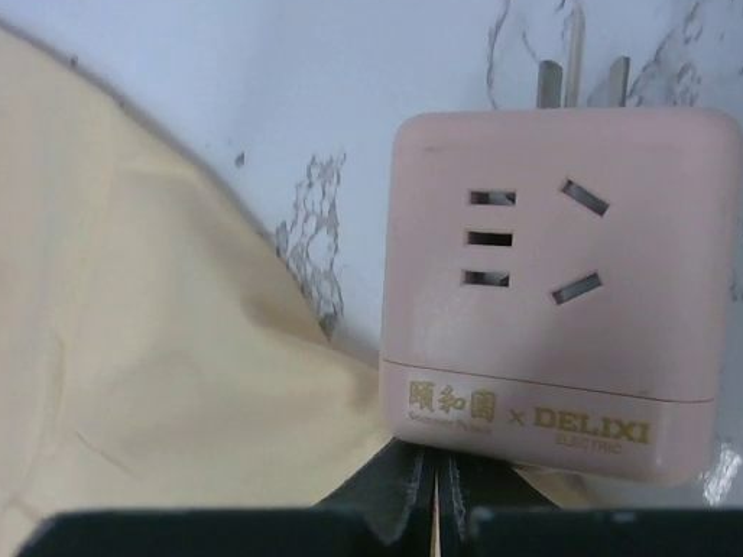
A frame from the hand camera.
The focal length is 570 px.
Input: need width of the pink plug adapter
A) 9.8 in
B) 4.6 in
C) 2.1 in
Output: C
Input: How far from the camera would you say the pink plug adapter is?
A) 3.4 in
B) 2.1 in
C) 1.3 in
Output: A
